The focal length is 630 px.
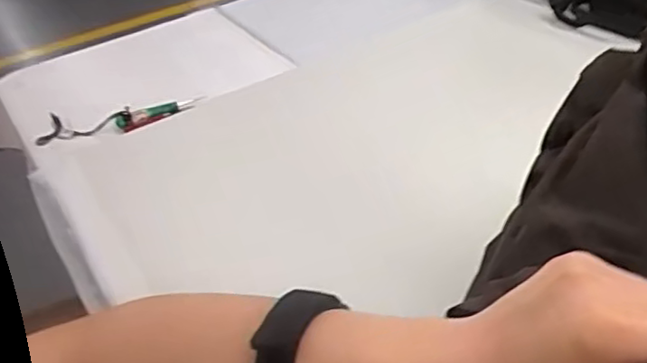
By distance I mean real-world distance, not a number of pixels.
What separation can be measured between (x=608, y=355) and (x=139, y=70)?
1.022 meters

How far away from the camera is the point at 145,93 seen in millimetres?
1136

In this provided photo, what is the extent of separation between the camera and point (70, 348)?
316 mm

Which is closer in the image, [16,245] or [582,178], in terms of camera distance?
[582,178]

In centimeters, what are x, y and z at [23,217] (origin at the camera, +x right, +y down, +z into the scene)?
(-67.4, 8.0, 141.1)

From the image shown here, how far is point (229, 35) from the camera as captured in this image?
3.558 ft

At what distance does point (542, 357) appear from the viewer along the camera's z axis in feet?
0.709

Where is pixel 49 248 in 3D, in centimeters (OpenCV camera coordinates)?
(-62.7, 15.4, 143.9)

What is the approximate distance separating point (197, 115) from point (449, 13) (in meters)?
0.468

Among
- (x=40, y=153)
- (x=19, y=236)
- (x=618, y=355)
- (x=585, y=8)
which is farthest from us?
(x=19, y=236)

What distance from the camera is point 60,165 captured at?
0.821 m

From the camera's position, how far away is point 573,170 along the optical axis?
360mm

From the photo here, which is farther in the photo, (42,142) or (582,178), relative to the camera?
(42,142)

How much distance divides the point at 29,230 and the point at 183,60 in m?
0.617

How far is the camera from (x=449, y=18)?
1.039m

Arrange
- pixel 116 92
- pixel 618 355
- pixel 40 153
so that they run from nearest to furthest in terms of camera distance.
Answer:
1. pixel 618 355
2. pixel 40 153
3. pixel 116 92

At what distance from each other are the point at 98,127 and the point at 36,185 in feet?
0.448

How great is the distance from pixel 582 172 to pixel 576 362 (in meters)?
0.173

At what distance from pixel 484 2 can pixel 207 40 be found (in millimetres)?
476

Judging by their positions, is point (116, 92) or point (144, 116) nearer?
point (144, 116)

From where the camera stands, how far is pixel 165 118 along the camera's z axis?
833 mm

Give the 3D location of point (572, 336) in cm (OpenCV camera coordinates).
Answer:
(8.3, 5.1, 20.8)

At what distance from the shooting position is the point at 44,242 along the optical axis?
142.7 cm
